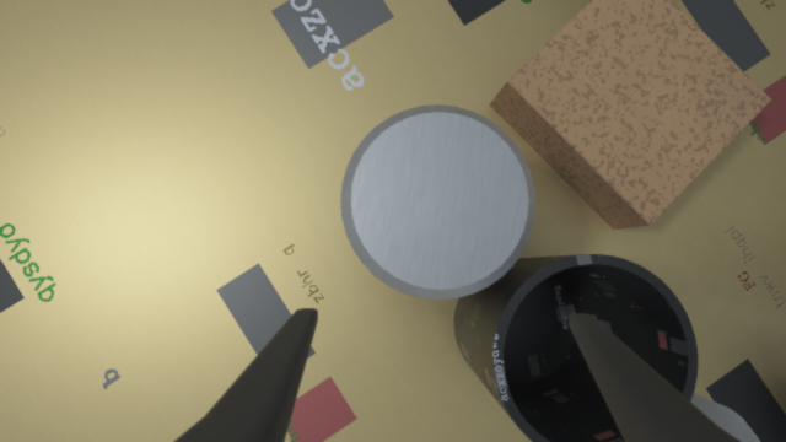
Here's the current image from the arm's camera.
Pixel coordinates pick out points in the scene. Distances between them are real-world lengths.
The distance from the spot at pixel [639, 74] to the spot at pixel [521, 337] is 15.4 centimeters.
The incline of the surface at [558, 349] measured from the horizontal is 0°.
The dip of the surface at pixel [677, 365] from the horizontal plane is 89°.
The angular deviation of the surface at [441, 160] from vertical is 90°.
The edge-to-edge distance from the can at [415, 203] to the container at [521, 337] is 0.7 centimeters.
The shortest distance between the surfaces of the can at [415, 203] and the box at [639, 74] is 4.2 centimeters.
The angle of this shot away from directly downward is 5°.
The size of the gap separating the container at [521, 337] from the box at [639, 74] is 4.1 centimeters.
